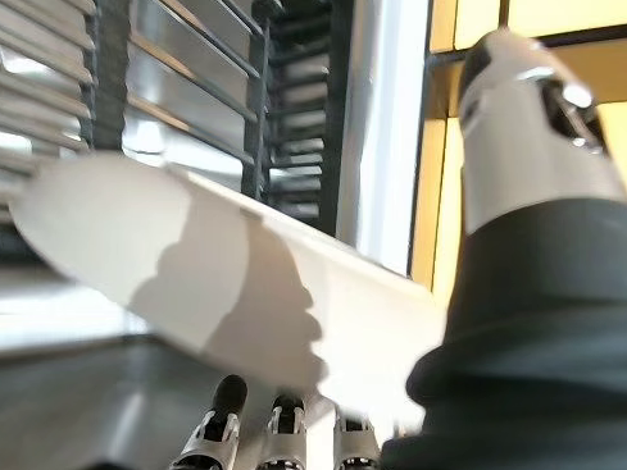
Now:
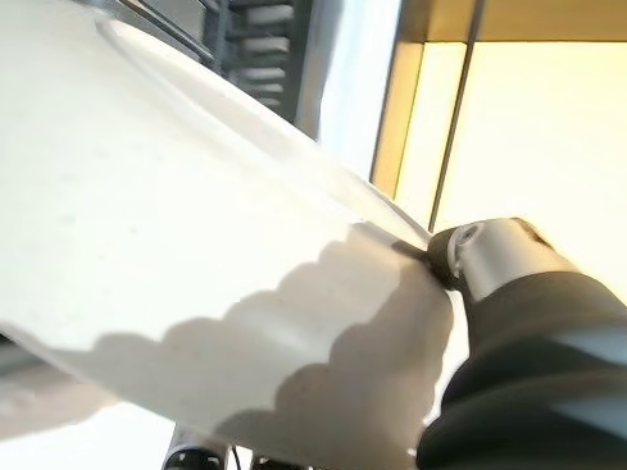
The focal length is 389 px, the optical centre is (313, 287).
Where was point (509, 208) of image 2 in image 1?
hidden
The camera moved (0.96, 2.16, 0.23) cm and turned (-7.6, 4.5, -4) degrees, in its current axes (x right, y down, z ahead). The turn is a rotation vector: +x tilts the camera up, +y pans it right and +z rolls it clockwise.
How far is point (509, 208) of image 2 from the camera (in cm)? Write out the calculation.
Same point in image 1: hidden, so can't triangulate
Estimated depth ≈ 35.5 cm
